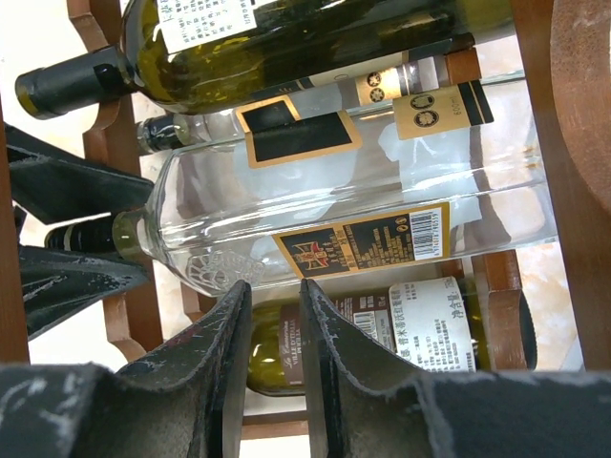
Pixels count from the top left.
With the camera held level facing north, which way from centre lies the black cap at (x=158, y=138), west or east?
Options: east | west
west
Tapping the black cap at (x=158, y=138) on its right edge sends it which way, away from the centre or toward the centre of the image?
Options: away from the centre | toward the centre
away from the centre
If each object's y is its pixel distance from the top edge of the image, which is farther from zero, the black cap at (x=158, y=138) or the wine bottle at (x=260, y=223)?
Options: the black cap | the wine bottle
the wine bottle
